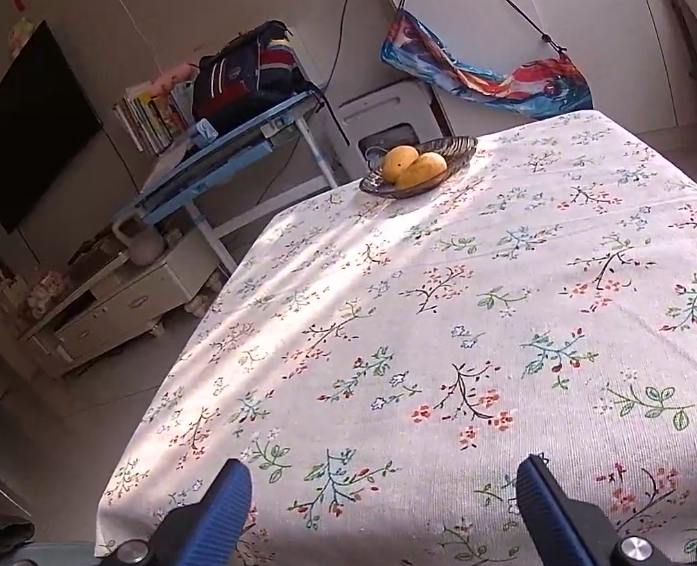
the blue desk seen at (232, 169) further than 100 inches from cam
Nope.

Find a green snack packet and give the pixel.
I can't spot any green snack packet.

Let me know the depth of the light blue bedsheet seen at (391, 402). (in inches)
I don't see any light blue bedsheet in this image.

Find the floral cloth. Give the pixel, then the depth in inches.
(489, 322), 9.3 inches

